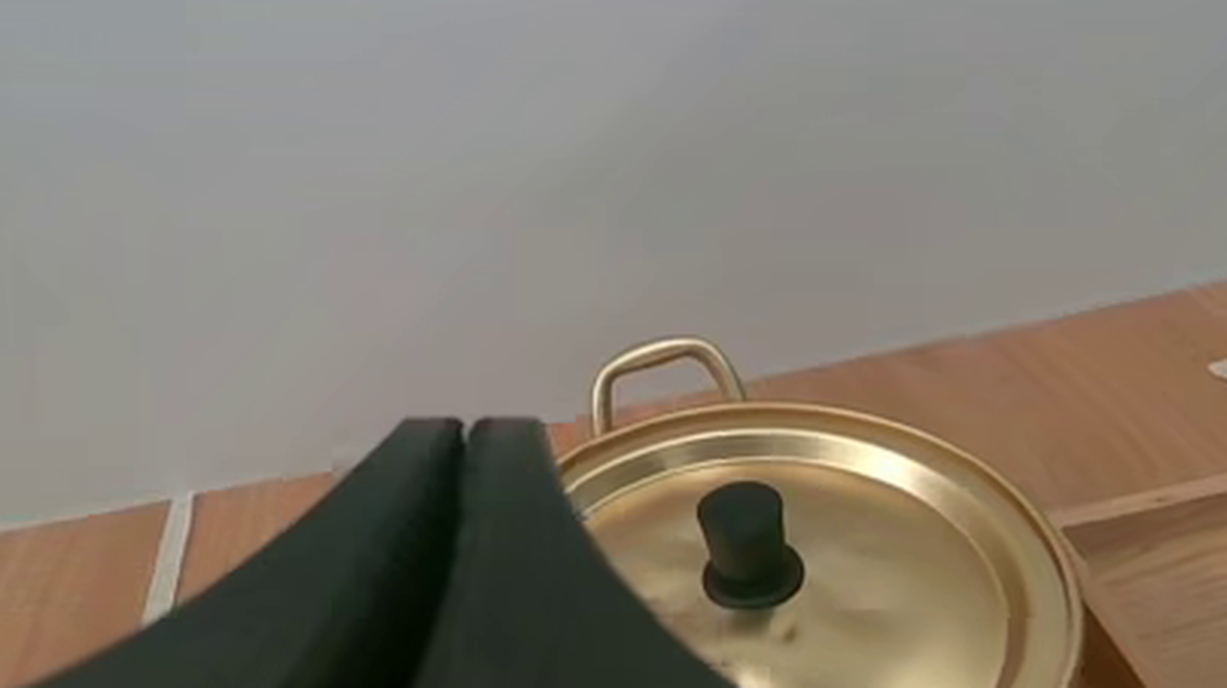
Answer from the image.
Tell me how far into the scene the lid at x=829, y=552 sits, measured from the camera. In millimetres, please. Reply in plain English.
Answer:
Relative to the camera, the lid at x=829, y=552 sits at a depth of 327 millimetres.
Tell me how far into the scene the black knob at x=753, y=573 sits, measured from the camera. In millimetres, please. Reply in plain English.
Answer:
Relative to the camera, the black knob at x=753, y=573 sits at a depth of 312 millimetres.
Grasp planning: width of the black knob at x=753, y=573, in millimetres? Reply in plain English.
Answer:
From the image, the width of the black knob at x=753, y=573 is estimated at 21 millimetres.
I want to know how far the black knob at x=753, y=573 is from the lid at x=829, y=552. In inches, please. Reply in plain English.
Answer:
A straight line from the black knob at x=753, y=573 to the lid at x=829, y=552 would be 1.1 inches long.
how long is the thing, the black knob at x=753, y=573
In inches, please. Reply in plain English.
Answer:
The real-world length of the black knob at x=753, y=573 comes to approximately 1.3 inches.
